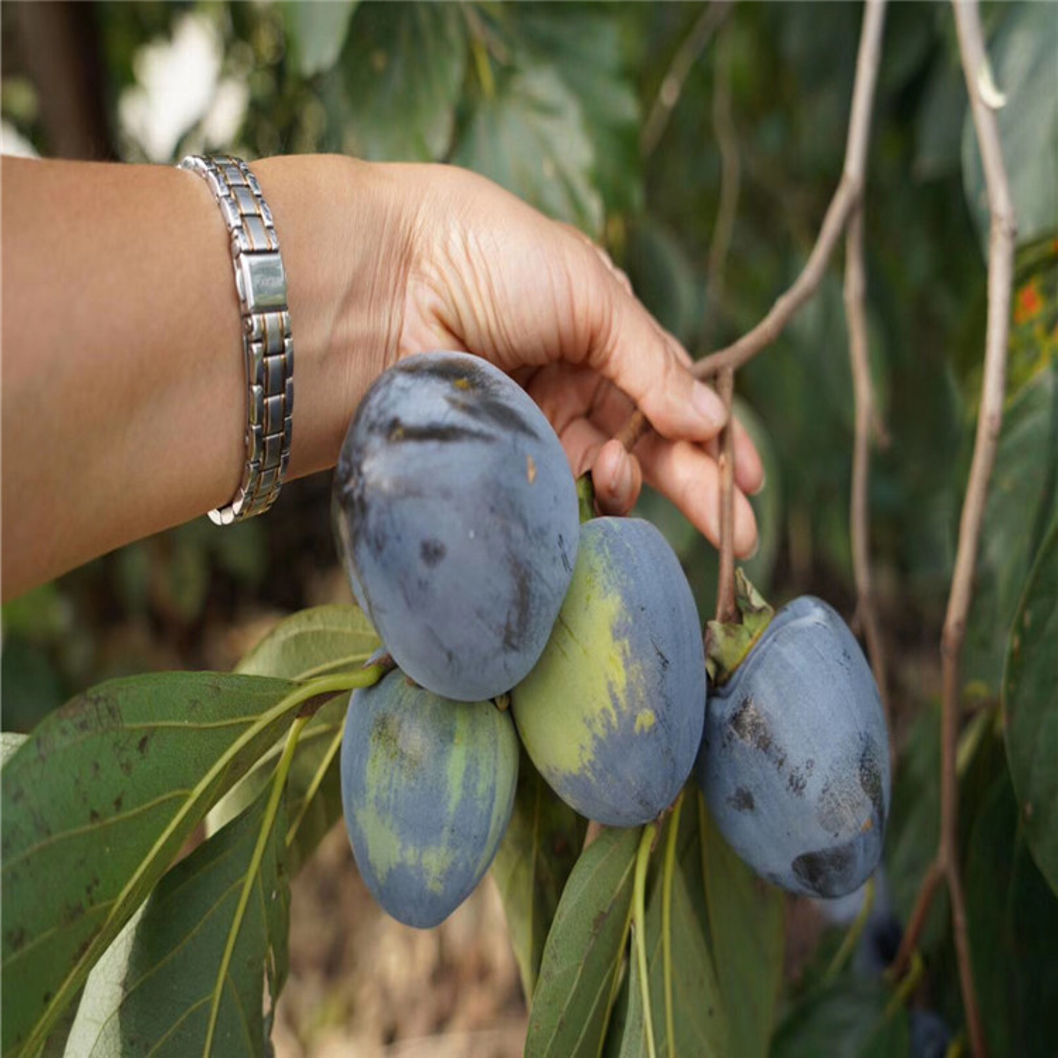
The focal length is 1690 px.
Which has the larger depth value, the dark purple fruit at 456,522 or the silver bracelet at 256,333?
the silver bracelet
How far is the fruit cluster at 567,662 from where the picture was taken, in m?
0.28 m
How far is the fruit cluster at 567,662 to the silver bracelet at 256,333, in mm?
89 mm
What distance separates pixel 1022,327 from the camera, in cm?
43 cm
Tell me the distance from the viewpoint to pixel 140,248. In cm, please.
30 cm
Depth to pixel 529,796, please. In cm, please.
33 cm
